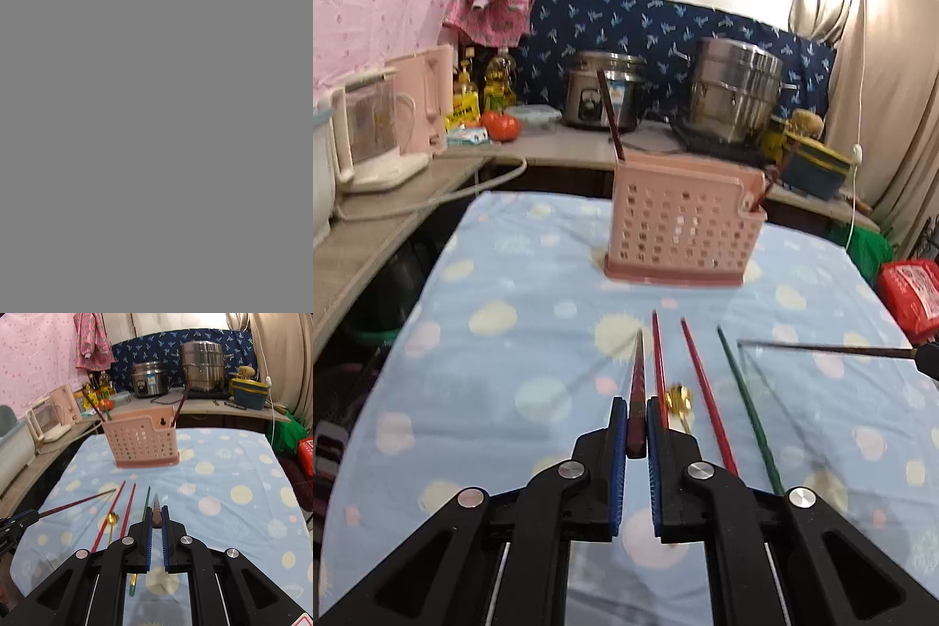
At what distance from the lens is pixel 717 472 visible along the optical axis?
71mm

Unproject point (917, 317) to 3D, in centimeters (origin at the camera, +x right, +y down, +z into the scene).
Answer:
(94.9, 0.8, 75.4)

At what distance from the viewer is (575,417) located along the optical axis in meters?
0.26

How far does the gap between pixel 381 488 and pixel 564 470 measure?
232 millimetres

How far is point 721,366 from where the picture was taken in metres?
0.32

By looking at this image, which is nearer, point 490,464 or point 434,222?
point 490,464

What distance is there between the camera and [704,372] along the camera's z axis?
1.019 feet

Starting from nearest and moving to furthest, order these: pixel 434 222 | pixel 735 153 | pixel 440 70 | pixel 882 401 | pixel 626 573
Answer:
pixel 626 573 → pixel 882 401 → pixel 440 70 → pixel 434 222 → pixel 735 153

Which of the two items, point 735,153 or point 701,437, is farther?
point 735,153

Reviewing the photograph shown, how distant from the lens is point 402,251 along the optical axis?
519mm

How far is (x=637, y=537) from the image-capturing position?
0.623 feet

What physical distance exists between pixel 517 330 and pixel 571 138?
696 millimetres

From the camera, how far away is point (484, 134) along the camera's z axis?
683 mm

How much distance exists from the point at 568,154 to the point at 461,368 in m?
0.59

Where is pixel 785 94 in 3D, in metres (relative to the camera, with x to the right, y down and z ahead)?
(0.600, -0.842, 0.945)

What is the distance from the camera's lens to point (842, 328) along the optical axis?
39.0 centimetres

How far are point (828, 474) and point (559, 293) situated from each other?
34.2cm

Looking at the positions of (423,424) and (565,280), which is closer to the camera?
(423,424)

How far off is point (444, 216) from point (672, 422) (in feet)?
2.10

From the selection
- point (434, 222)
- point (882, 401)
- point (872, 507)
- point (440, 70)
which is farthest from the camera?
point (434, 222)

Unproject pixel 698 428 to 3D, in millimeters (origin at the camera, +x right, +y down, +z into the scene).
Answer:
(62, 99, 265)

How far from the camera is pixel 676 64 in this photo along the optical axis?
38.03 inches

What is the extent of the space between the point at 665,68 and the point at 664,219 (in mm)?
1034
